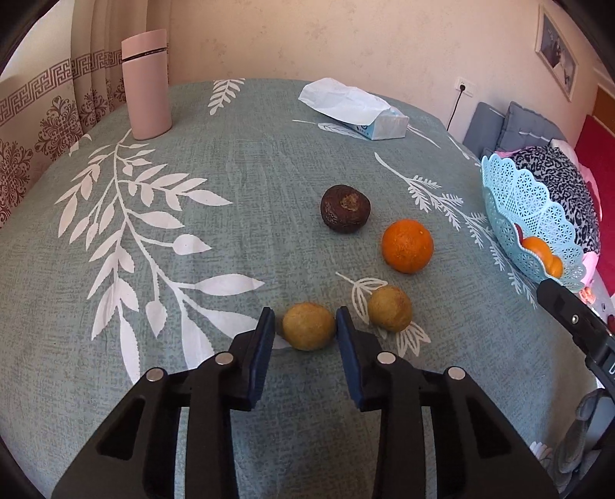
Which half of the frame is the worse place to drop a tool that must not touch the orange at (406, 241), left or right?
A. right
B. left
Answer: A
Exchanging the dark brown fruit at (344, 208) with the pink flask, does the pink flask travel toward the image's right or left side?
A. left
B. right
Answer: B
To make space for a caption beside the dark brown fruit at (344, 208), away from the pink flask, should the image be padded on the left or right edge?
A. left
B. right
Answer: B
